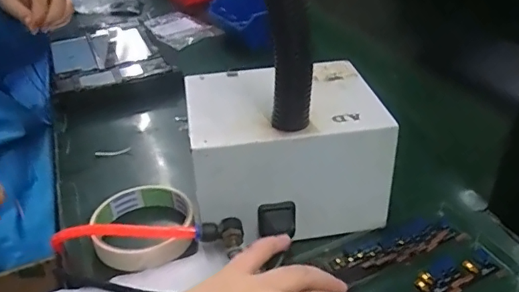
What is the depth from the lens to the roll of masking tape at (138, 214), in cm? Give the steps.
Edge pixels: (89, 222), (195, 222)
Actual size across the line of sight ≈ 9.1 cm
Size in the image = 195 − 89 = 106 px
Focal length ≈ 490 px
Distance = focal length × actual size ÷ size in the image = 490 × 9.1 ÷ 106 = 42.1 cm
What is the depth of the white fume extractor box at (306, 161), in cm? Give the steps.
Edge pixels: (190, 146), (397, 146)
Actual size across the line of sight ≈ 18.1 cm
Size in the image = 397 − 190 = 207 px
Distance = focal length × actual size ÷ size in the image = 490 × 18.1 ÷ 207 = 42.8 cm
